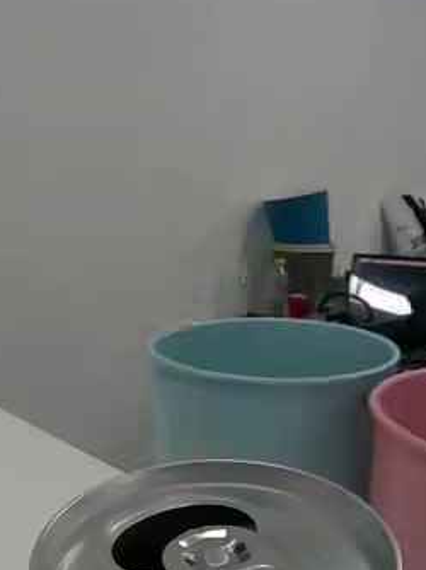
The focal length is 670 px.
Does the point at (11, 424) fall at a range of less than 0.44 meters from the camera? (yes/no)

no

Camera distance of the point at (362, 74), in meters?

2.386 meters

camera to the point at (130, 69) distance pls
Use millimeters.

1720 millimeters

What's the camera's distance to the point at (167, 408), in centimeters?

41.0 centimeters

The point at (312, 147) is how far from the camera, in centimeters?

225.5 centimeters

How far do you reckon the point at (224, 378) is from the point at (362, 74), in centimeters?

220.5 centimeters

